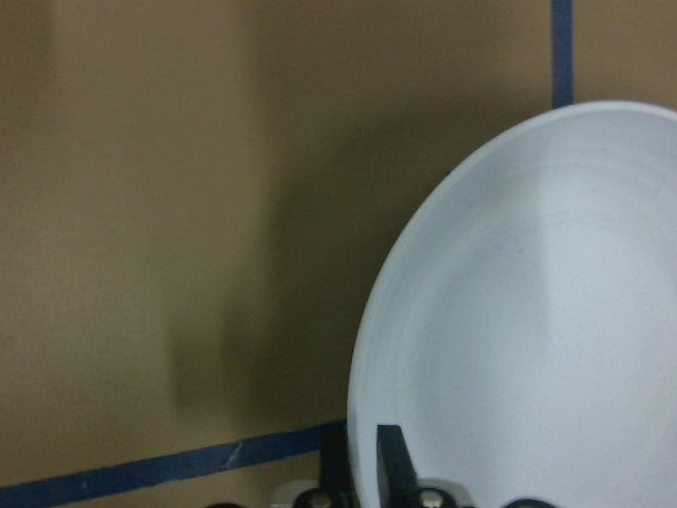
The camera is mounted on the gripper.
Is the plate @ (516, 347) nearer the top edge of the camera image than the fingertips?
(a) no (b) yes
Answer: b
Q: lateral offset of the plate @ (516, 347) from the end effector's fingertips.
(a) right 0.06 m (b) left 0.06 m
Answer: a
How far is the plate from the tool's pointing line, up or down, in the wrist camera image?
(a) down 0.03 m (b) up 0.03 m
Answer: b
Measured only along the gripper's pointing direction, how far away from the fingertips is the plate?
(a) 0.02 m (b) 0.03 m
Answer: b
